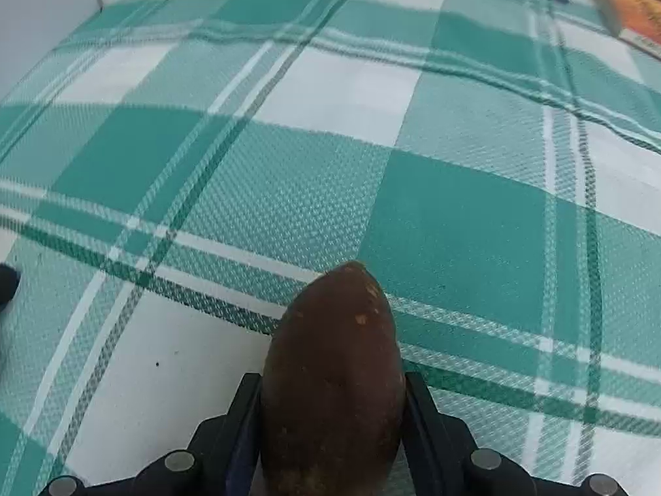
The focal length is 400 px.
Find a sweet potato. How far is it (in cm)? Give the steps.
Pixel: (332, 376)
Edges: (262, 425), (399, 425)
Span in the image = 399 - 262 = 137 px
Physical span ≈ 3.4 cm
Depth = focal length · physical span / span in the image = 400 · 3.4 / 137 = 9.9 cm
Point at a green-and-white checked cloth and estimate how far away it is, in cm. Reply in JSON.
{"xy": [586, 252], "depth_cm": 14.9}
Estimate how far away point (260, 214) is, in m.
0.162
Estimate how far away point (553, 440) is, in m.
0.115
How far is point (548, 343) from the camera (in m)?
0.132
